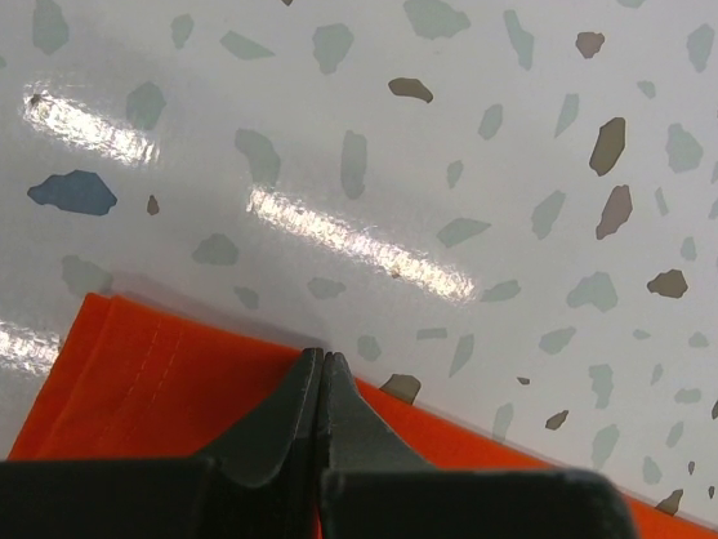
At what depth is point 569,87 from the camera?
0.542 ft

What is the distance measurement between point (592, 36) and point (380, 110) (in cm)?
7.8

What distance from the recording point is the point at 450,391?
0.17 metres

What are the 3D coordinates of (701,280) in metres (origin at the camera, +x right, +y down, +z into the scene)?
(0.134, 0.004, 0.196)

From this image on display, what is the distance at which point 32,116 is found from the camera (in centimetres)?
12.2

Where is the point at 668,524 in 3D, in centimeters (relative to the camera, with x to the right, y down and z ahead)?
(12.9, 10.6, 20.8)

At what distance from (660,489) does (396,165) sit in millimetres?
177

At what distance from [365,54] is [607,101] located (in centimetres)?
8.6

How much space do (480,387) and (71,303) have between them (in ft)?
0.42

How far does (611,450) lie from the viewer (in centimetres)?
19.6

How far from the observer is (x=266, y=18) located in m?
0.13

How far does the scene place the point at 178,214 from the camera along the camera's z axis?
5.32 inches

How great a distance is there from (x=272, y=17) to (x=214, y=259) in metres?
0.07

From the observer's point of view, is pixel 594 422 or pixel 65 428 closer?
pixel 65 428

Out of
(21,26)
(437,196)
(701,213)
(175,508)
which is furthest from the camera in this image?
(701,213)

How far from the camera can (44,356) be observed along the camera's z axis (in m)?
0.13

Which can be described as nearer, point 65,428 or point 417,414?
point 65,428

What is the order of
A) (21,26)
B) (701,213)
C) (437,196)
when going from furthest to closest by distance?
(701,213) → (437,196) → (21,26)

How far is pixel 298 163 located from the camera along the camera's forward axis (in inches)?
5.62

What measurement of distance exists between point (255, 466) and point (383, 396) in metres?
0.09

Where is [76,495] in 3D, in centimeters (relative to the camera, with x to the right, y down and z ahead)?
(-1.8, 1.5, 3.1)

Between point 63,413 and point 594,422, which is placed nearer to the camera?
point 63,413

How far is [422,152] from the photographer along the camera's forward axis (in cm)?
15.3
